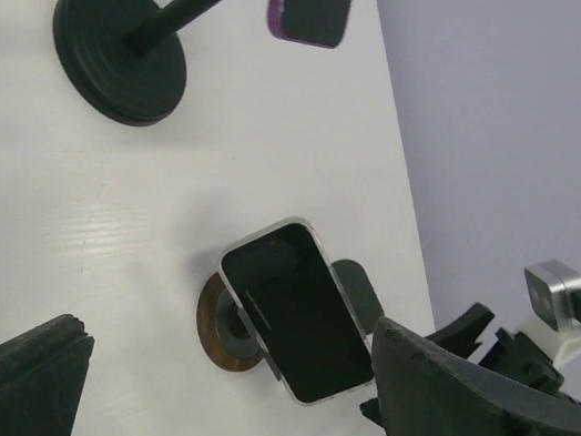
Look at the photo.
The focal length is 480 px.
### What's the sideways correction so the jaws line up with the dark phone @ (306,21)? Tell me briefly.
I'd say 35 mm to the right.

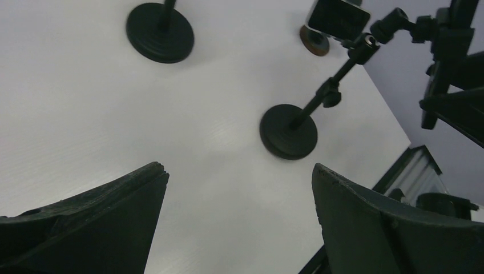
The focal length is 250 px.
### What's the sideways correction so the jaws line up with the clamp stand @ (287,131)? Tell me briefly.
I'd say 80 mm to the right.

